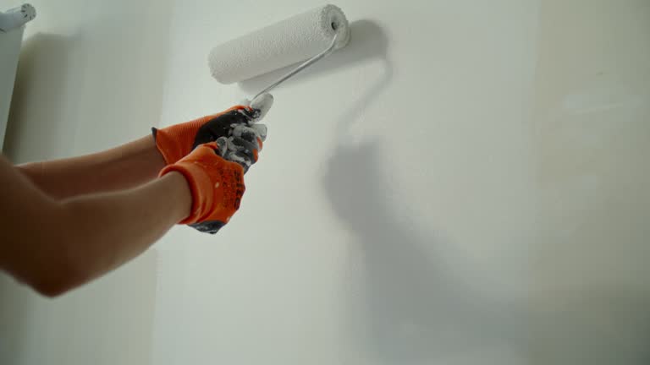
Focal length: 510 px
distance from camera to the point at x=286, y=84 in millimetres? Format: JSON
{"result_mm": 874}
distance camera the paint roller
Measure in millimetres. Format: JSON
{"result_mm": 795}
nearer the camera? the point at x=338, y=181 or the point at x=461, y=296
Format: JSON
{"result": "point at x=461, y=296"}
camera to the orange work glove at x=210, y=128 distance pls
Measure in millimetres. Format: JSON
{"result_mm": 740}
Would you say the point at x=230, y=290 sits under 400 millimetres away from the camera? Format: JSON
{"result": false}
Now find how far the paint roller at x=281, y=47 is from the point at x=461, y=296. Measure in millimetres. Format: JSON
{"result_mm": 458}
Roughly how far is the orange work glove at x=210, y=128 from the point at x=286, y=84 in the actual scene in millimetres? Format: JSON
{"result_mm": 191}
